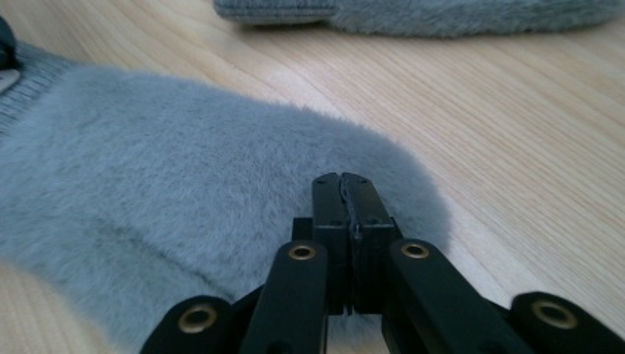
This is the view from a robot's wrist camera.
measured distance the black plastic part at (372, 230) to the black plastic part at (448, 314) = 1.3 inches
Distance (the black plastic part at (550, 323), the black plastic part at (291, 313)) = 2.1 inches
